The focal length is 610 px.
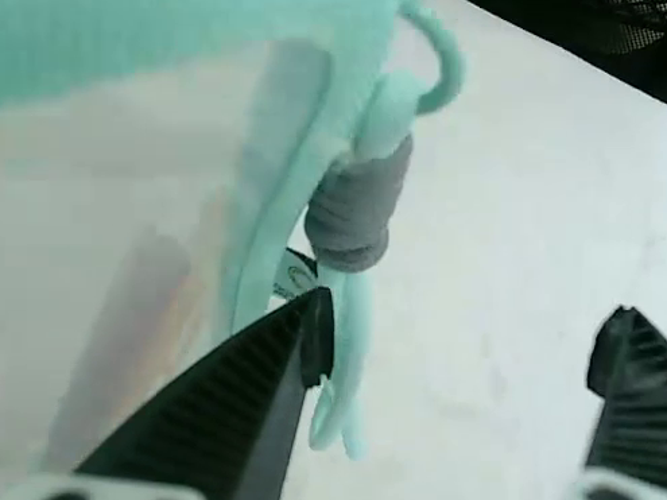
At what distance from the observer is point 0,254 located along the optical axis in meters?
0.265

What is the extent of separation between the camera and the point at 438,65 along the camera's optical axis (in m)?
0.383

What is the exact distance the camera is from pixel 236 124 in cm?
32.6

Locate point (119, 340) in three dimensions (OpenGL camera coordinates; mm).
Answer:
(-88, -37, -257)

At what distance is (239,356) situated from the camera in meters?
0.112

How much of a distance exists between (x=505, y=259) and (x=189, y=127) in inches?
7.07

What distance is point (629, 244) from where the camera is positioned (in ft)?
1.109

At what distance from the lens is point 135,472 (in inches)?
3.43

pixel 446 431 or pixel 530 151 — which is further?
pixel 530 151

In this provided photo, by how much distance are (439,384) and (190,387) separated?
0.187m

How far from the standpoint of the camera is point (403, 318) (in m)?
0.286

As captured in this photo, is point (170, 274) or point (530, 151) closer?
point (170, 274)

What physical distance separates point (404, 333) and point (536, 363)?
6.6 cm

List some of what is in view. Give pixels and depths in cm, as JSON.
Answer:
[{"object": "pouch", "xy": [123, 170], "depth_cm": 29.8}]

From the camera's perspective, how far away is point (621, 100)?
40.3 centimetres

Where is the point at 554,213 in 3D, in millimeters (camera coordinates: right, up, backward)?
(125, 21, -339)

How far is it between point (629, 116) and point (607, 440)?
35.6 centimetres

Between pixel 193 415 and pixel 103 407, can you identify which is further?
pixel 103 407
